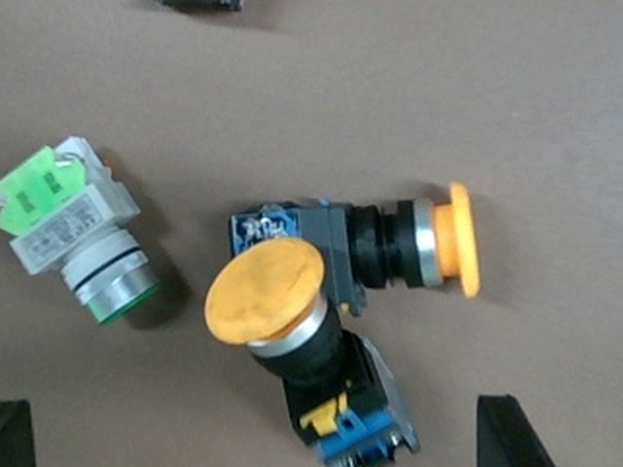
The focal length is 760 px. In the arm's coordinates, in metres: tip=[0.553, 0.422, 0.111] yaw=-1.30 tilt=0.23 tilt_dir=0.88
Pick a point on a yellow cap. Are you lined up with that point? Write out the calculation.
Yellow cap: pixel (265, 290)
Going straight down, the gripper lands at: (291, 359)
Gap right in the image ≈ -0.007 m
Gap up in the image ≈ 0.020 m
Image right, in the arm's axes = (cos(yaw), sin(yaw)) = (cos(-1.30), sin(-1.30)) = (0.267, -0.964)
Image up, in the arm's axes = (-sin(yaw), cos(yaw)) = (0.964, 0.267)
Move = gap right * image right + gap up * image up = -0.007 * (0.267, -0.964) + 0.020 * (0.964, 0.267) = (0.017, 0.012) m
Target = tip + move = (0.553, 0.422) + (0.017, 0.012) = (0.570, 0.434) m
Distance to move = sqrt(0.017^2 + 0.012^2) = 0.021 m
Lined up (within 0.02 m)? 0.021 >= 0.02, so no
